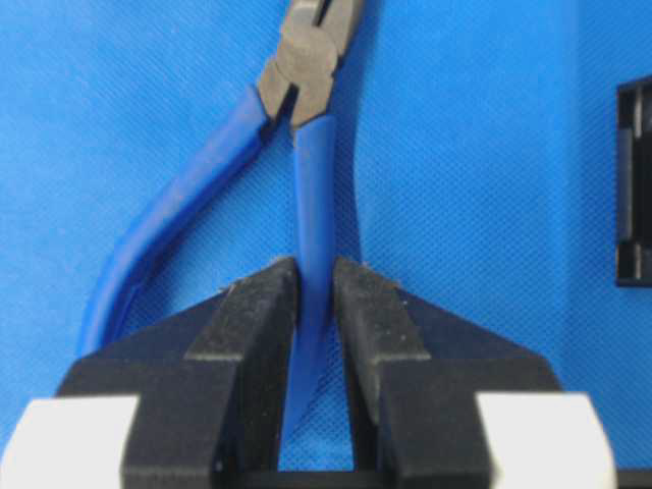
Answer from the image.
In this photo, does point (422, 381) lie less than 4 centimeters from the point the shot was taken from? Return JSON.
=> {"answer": false}
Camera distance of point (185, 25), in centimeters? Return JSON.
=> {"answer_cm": 15.6}
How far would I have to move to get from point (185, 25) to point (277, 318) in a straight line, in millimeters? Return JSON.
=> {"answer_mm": 77}
